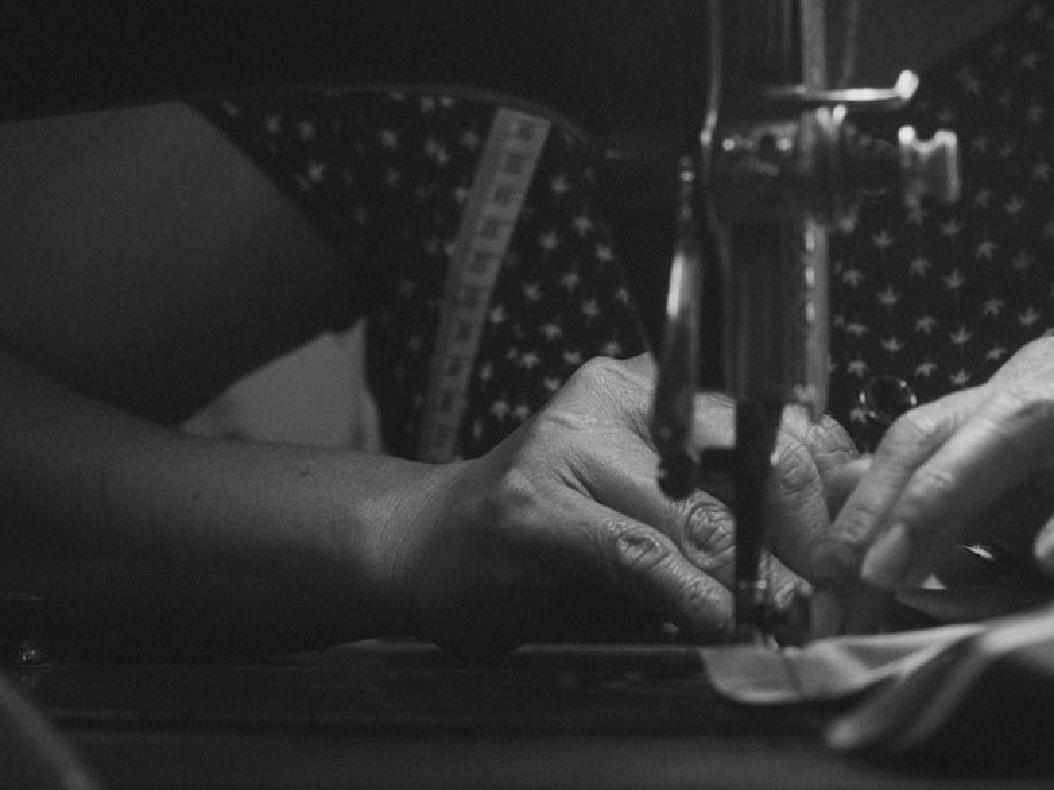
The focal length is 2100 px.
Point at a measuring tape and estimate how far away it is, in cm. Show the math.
Location: (476, 271)
Endpoints: (427, 460), (519, 112)
Apparent span = √((519 - 427)² + (460 - 112)²) = 360 px
True span ≈ 13.0 cm
Distance from the camera = focal length · true span / apparent span = 2100 · 13.0 / 360 = 75.8 cm
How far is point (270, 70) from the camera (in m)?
0.501
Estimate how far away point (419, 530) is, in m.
0.569
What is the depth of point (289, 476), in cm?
60.2
